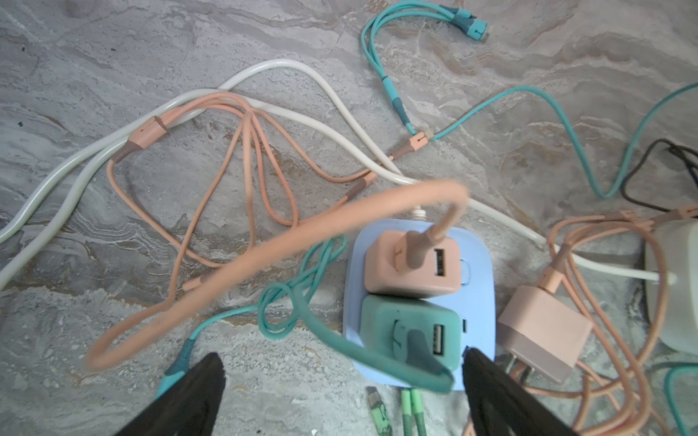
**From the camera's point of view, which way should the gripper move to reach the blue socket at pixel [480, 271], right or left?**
right

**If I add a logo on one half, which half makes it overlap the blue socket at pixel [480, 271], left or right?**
right

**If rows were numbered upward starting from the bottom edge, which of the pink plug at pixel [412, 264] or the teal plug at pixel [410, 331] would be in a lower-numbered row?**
the teal plug

